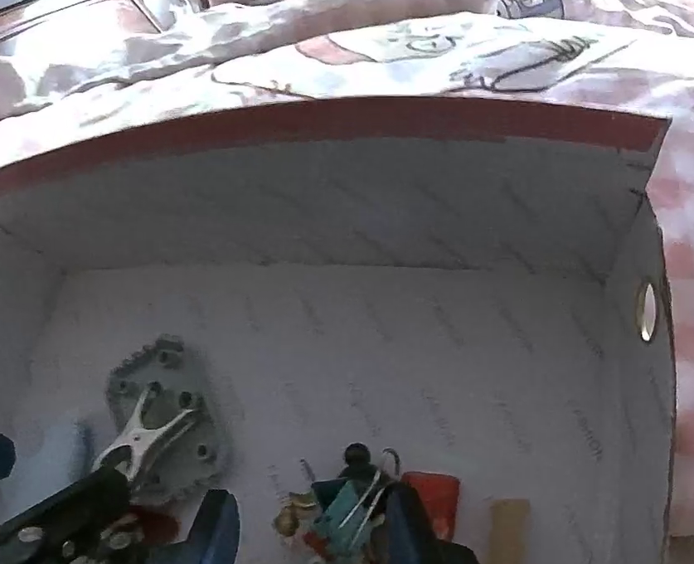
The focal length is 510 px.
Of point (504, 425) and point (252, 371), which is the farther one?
point (252, 371)

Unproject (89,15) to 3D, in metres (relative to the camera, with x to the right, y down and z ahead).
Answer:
(-0.796, -0.906, 1.341)

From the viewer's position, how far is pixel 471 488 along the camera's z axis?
0.512 ft

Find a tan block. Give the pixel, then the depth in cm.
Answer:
[510,542], 13.8 cm

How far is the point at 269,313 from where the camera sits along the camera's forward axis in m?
0.207

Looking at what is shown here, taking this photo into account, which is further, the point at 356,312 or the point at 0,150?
the point at 0,150

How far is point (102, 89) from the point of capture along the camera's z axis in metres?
0.439

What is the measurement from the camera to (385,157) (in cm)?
14.5

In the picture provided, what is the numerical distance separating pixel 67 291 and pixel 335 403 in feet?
0.545

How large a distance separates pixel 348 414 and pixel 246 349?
0.169 feet

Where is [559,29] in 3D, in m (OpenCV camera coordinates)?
(0.144, -0.177, 0.297)

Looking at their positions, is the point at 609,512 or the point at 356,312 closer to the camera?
the point at 609,512

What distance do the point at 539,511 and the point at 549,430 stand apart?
0.028m

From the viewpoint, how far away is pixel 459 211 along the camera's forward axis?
162mm

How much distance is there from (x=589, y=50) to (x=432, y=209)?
8.13 inches

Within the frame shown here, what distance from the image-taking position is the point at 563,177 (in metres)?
0.133

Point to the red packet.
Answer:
(434,498)

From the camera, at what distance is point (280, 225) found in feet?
0.629

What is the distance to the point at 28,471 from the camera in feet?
0.661
